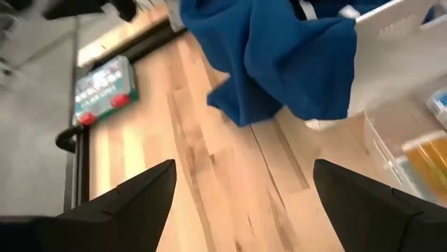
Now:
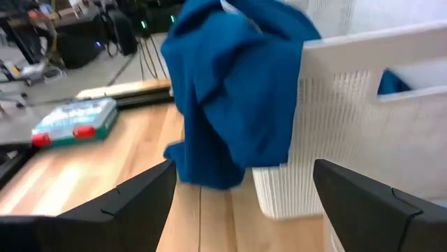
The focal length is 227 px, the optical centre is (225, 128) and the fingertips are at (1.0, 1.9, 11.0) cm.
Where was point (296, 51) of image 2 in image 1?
[352, 32]
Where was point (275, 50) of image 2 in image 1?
[333, 36]
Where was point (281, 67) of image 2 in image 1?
[339, 52]
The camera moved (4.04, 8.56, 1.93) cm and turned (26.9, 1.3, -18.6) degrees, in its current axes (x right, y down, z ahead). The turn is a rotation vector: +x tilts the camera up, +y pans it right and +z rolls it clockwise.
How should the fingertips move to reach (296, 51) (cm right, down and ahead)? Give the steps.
Match in image 1: (352, 32)
Lens distortion: small
Without the rotation = (352, 32) rotated by (-26.9, -1.3, 18.6) degrees = (346, 184)
Disparity in y = 184 − 51 = 133 px
Pixels from centre = 184 − 128 = 56 px
Depth = (focal length × move down − pixels from centre × move ahead) / disparity = (227 × 8.56 − 56 × 1.93) / 133 = (1943.12 − 108.08) / 133 = 1835.04 / 133 = 13.8 cm
Right of the camera = (x − centre x) × depth / focal length = (296 − 225) × 13.8 / 227 = 4.3 cm
Down from the camera = (y − centre y) × depth / focal length = (51 − 128) × 13.8 / 227 = -4.7 cm
Offset = (right, down, depth) − fingertips = (4.3, -4.7, 13.8) − (1.0, 1.9, 11.0) = (3.3, -6.6, 2.8) cm
If I closed now, would that point be between the fingertips? no
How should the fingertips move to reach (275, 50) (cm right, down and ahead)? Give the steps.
Match in image 1: (333, 36)
Lens distortion: small
Without the rotation = (333, 36) rotated by (-26.9, -1.3, 18.6) degrees = (328, 182)
Disparity in y = 182 − 50 = 132 px
Pixels from centre = 182 − 128 = 54 px
Depth = (focal length × move down − pixels from centre × move ahead) / disparity = (227 × 8.56 − 54 × 1.93) / 132 = (1943.12 − 104.22) / 132 = 1838.9 / 132 = 13.9 cm
Right of the camera = (x − centre x) × depth / focal length = (275 − 225) × 13.9 / 227 = 3.1 cm
Down from the camera = (y − centre y) × depth / focal length = (50 − 128) × 13.9 / 227 = -4.8 cm
Offset = (right, down, depth) − fingertips = (3.1, -4.8, 13.9) − (1.0, 1.9, 11.0) = (2.1, -6.7, 2.9) cm
If I closed now, would that point be between the fingertips? no
